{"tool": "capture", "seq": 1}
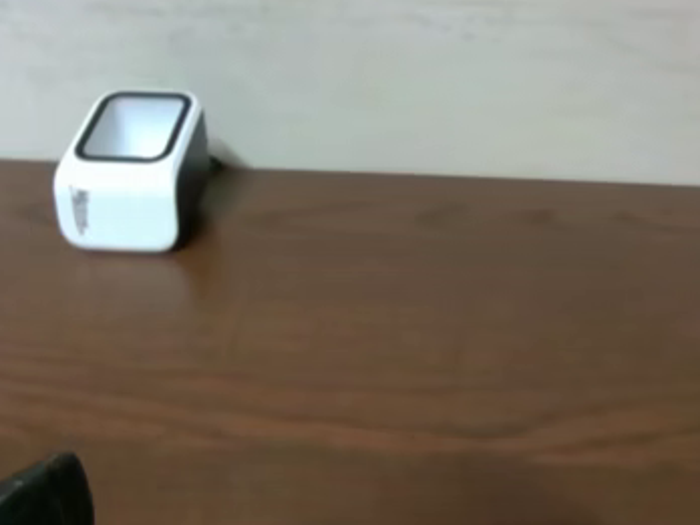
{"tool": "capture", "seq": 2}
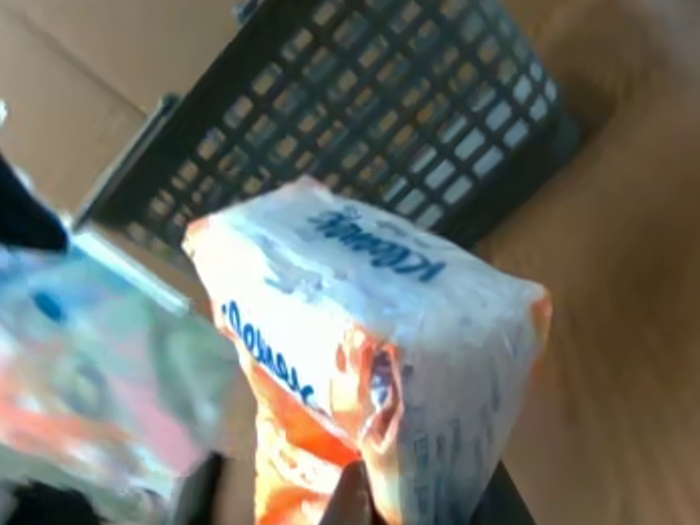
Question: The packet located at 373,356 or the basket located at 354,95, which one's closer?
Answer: The packet is nearer.

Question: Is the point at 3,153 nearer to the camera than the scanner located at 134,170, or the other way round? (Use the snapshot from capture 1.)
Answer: The scanner located at 134,170 is closest.

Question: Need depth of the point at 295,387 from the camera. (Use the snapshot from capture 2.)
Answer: 9.1 cm or so.

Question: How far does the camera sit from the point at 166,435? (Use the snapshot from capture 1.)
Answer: Depth: 33.1 cm.

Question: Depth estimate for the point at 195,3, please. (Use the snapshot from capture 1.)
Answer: Looks like 54.9 cm.

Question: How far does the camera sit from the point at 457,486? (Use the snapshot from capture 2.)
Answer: That's 7.6 cm.

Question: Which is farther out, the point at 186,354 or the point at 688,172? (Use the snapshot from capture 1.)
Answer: The point at 688,172 is farther.

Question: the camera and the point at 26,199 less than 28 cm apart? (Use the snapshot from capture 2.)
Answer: no

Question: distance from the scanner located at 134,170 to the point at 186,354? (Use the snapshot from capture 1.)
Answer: They're about 14.8 cm apart.

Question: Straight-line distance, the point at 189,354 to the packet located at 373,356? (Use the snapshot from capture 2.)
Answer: ~119.0 cm

